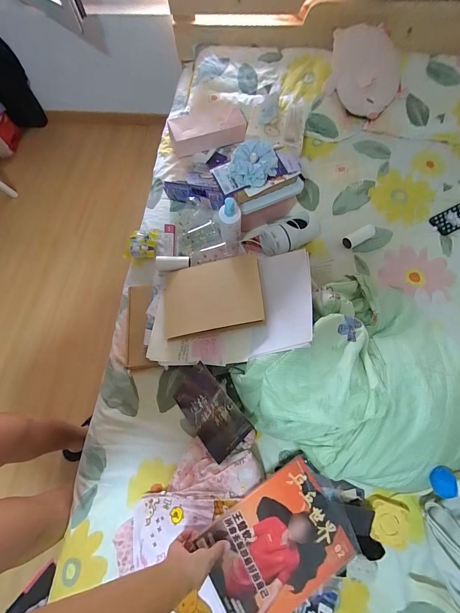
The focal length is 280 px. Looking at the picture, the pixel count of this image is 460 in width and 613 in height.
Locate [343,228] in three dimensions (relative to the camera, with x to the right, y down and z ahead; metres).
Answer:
(0.378, -0.259, 0.920)

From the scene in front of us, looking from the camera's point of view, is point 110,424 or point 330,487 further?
point 110,424

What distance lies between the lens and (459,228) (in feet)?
2.96

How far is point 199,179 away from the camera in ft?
3.30

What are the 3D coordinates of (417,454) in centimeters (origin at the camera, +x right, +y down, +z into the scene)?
(37.6, 29.6, 55.5)

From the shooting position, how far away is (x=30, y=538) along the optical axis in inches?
20.71

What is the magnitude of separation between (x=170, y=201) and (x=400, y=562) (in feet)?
3.79

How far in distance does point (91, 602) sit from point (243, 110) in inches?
52.66

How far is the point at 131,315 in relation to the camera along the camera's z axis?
82.4 cm

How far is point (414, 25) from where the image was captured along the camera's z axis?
39.46 inches

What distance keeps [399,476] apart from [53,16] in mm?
2254

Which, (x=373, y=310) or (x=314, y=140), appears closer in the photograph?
(x=373, y=310)

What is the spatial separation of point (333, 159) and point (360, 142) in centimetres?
12.5

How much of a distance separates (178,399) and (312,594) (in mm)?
485

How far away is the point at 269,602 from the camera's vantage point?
1.756 ft

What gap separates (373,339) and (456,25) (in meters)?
1.20

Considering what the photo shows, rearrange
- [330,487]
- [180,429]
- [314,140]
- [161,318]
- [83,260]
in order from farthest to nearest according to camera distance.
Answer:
[83,260], [314,140], [161,318], [180,429], [330,487]

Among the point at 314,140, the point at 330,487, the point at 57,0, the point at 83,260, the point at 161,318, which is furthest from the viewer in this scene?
the point at 83,260

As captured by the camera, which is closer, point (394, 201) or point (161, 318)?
point (161, 318)

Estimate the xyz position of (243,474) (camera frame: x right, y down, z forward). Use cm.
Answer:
(2.9, 37.5, 61.8)

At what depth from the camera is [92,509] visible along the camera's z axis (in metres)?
0.65

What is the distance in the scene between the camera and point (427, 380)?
594mm

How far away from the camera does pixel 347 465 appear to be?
1.870 feet
